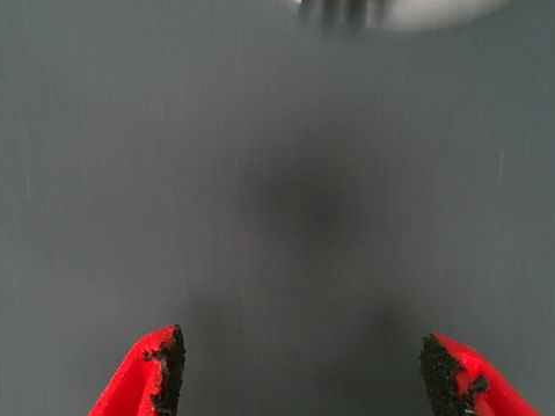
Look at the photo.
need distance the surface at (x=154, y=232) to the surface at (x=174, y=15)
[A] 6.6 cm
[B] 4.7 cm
A
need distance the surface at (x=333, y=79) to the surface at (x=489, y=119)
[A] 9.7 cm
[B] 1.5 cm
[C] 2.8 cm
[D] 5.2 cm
D
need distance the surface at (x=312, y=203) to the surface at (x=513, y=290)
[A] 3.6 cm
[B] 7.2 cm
B
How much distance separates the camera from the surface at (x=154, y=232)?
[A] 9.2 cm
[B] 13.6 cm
B
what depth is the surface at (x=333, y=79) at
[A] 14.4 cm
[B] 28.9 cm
A
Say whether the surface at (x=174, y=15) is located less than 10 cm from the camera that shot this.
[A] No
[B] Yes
A
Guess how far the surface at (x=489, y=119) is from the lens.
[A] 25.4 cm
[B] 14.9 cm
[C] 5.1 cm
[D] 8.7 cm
B
